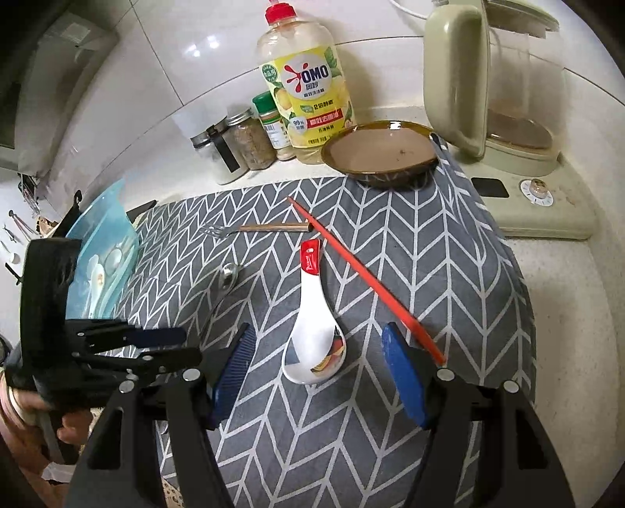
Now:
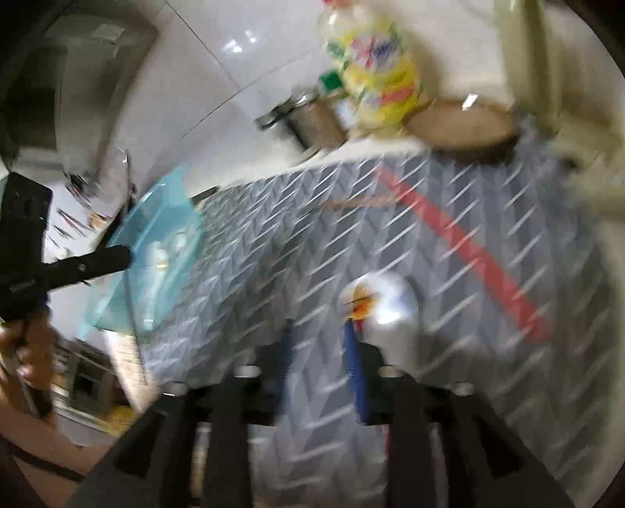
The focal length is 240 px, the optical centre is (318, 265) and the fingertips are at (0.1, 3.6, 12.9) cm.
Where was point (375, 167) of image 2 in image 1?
[291, 193]
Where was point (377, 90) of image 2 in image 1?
[303, 116]
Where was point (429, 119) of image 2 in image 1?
[347, 147]
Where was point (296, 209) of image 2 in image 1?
[218, 231]
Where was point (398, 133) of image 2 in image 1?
[321, 158]
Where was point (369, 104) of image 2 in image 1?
[295, 129]
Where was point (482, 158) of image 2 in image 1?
[396, 186]
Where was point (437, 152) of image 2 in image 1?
[352, 179]
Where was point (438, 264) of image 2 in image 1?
[335, 292]
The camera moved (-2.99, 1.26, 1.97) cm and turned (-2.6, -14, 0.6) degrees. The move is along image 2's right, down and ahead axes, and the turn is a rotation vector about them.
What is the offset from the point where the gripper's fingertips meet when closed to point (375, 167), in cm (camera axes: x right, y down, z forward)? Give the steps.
Same point in image 1: (291, 193)
Lens distortion: too large to triangulate
Depth ≈ 25.5 cm
Right of the camera ≈ 6.5 cm
Down from the camera ≈ -11.4 cm
From the fingertips = (right, down, depth) - fingertips = (6.5, -11.4, 25.5) - (0.1, 3.6, 12.9) = (6.4, -15.0, 12.6) cm
Between the fingers? no
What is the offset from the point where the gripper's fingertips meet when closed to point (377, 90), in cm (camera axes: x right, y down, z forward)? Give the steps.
Same point in image 1: (303, 116)
Lens distortion: too large to triangulate
Depth ≈ 21.8 cm
Right of the camera ≈ 6.8 cm
Down from the camera ≈ -20.3 cm
From the fingertips = (right, down, depth) - fingertips = (6.8, -20.3, 21.8) - (0.1, 3.6, 12.9) = (6.7, -23.9, 8.9) cm
Between the fingers? no
